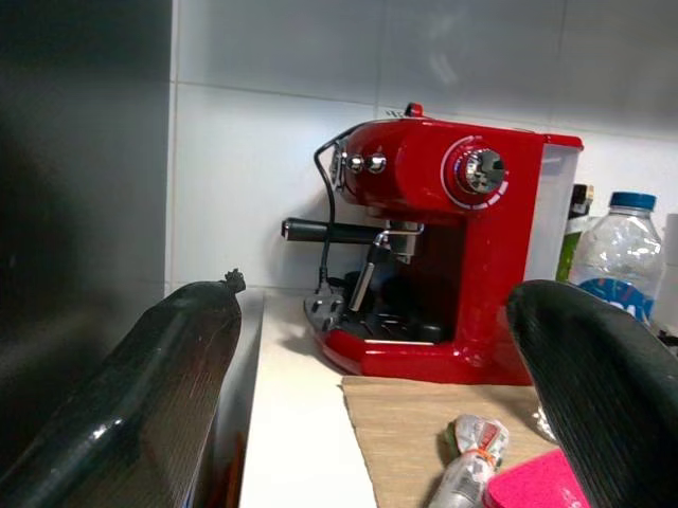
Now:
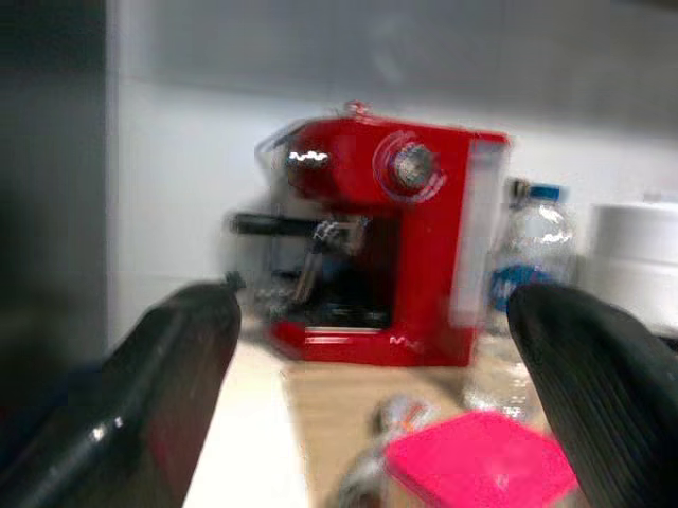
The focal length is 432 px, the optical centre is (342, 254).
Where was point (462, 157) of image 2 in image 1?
[533, 161]
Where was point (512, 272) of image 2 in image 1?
[595, 285]
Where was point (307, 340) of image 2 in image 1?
[363, 352]
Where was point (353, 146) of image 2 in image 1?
[414, 149]
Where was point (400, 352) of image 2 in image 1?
[460, 369]
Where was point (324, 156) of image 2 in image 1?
[383, 159]
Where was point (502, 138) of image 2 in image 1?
[575, 142]
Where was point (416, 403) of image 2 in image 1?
[491, 426]
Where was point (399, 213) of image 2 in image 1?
[464, 220]
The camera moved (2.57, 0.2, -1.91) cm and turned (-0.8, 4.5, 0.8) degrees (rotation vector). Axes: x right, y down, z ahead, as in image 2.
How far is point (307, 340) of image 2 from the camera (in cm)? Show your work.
In image 1: (363, 352)
Lens distortion: small
With the camera's turn undone = (363, 352) rotated by (0.8, -4.5, -0.8) degrees = (330, 346)
Shift in x = 330 - 307 = 23 px
Pixels from centre = 330 - 342 = -12 px
Depth = (focal length * move right - pixels from centre * move ahead) / shift = (432 * 2.57 - (-12) * (-1.91)) / 23 = (1110.24 - 22.92) / 23 = 1087.32 / 23 = 47.3 cm
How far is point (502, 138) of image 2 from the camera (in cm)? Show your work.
In image 1: (575, 142)
Lens distortion: small
With the camera's turn undone = (575, 142) rotated by (0.8, -4.5, -0.8) degrees = (532, 137)
Shift in x = 532 - 502 = 30 px
Pixels from centre = 532 - 342 = 190 px
Depth = (focal length * move right - pixels from centre * move ahead) / shift = (432 * 2.57 - 190 * (-1.91)) / 30 = (1110.24 - (-362.9)) / 30 = 1473.14 / 30 = 49.1 cm
